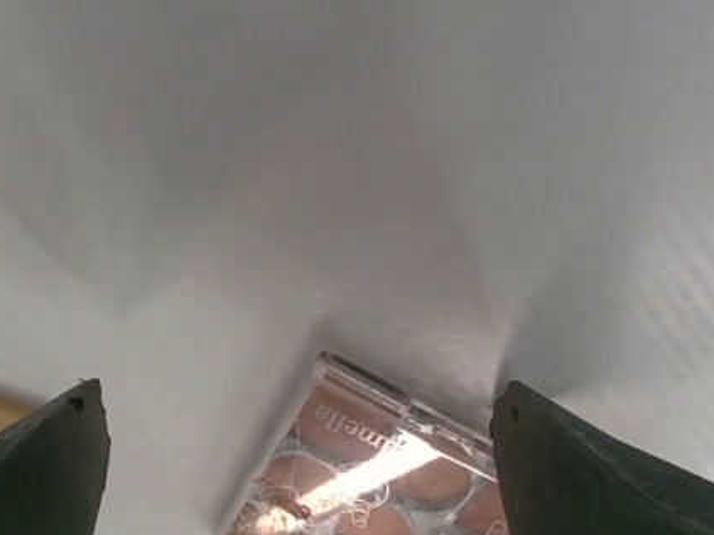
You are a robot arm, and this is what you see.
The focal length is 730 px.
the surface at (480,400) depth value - 0.151 m
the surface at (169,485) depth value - 0.177 m
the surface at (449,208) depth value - 0.136 m
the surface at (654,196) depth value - 0.128 m
